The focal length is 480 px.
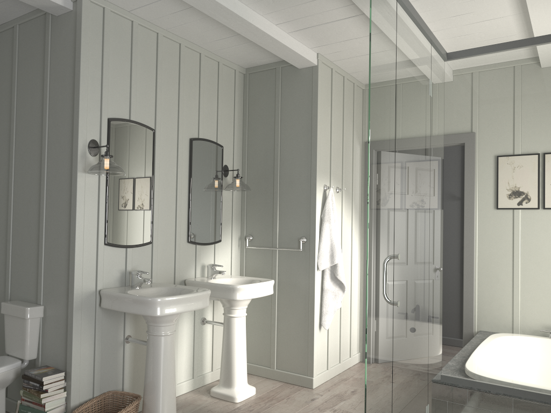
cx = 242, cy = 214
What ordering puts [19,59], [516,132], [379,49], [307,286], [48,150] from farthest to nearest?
[307,286], [19,59], [48,150], [379,49], [516,132]

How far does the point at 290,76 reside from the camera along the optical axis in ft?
13.6

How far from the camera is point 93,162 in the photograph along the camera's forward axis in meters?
3.05

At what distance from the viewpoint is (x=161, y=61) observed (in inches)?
139

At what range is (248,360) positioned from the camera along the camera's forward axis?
4.29 m

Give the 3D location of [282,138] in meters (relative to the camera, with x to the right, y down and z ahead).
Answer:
(0.36, -0.66, 4.16)

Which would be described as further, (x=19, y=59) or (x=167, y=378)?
(x=19, y=59)

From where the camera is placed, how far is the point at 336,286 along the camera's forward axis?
4.05 m

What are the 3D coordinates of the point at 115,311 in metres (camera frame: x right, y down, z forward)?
(-0.85, 0.66, 3.19)

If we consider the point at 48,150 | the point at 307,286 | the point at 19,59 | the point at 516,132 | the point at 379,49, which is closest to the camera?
the point at 516,132

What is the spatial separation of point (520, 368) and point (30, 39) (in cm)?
341

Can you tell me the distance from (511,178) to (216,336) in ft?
9.85

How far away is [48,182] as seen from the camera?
3129 mm

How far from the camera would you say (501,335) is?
1.51 meters

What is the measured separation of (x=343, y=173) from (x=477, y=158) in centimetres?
283

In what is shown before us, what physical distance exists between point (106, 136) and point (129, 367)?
5.19 feet

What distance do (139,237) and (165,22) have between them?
155cm

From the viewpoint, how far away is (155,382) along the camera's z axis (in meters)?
2.99

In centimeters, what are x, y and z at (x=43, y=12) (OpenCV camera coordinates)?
(-134, -136, 320)

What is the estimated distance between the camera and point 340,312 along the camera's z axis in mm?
4360

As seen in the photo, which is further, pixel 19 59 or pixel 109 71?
pixel 19 59

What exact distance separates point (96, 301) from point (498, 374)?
234 centimetres

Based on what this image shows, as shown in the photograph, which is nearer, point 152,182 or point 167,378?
point 167,378
